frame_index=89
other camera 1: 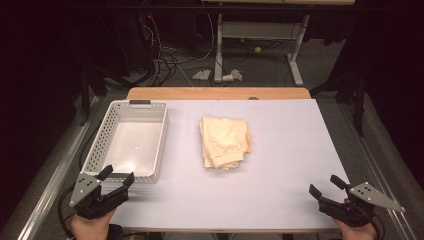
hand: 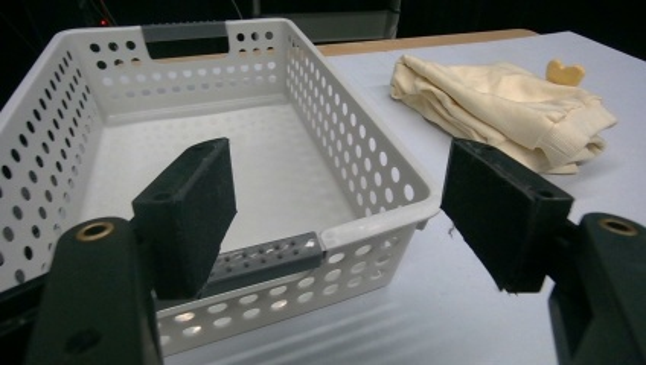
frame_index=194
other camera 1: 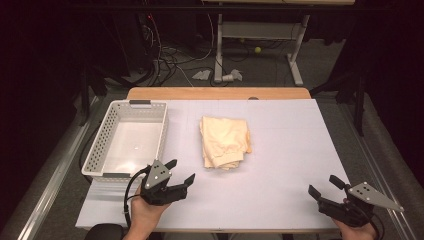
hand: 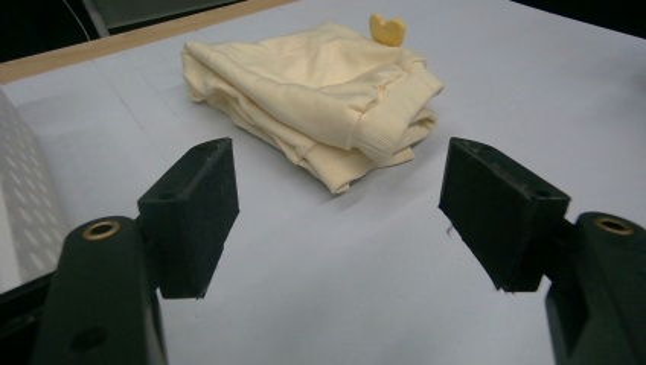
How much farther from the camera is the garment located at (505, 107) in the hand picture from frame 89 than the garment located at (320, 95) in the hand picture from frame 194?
7.5cm
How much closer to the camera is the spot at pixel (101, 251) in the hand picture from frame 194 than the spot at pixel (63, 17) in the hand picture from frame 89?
104.6cm
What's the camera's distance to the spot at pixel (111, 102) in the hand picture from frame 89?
32.9cm
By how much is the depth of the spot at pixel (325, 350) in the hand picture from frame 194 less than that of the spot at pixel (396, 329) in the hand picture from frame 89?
2.8cm
